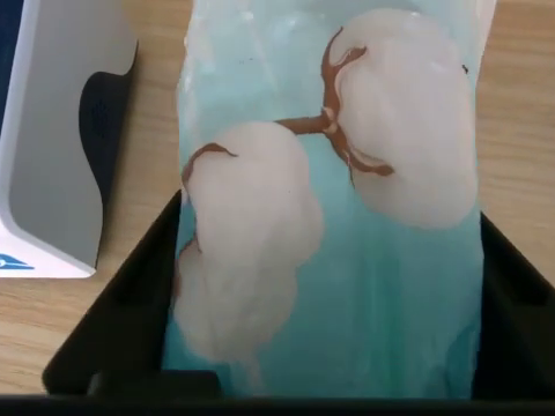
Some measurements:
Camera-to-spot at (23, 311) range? 146 mm
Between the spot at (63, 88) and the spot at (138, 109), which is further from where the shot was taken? the spot at (138, 109)
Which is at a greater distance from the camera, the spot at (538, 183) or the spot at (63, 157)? the spot at (538, 183)
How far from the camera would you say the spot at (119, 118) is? 159 mm
